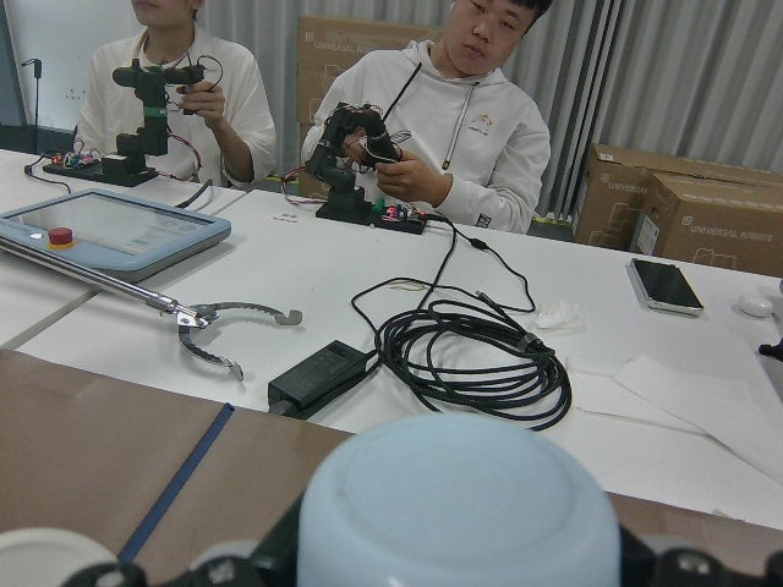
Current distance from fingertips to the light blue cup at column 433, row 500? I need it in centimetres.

Approx. 4.0 cm

